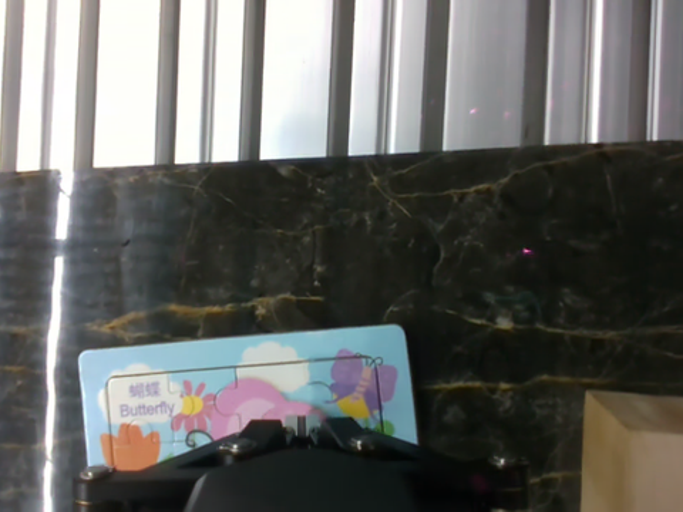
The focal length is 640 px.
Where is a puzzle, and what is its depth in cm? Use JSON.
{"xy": [174, 404], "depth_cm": 28.3}
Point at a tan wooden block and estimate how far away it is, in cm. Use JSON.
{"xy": [673, 448], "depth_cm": 19.1}
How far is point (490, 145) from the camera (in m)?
0.264
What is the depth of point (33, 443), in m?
0.301
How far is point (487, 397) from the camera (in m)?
0.261
